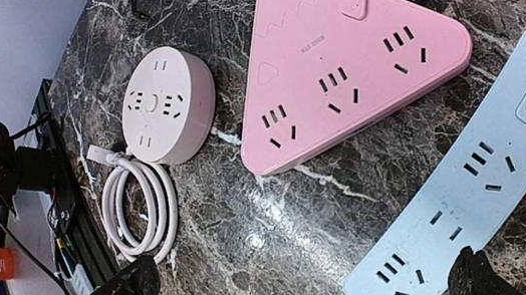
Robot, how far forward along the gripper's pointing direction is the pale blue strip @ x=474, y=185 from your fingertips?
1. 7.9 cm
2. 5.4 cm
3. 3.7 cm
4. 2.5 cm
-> 2
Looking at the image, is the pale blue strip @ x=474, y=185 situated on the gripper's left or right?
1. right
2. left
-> 1
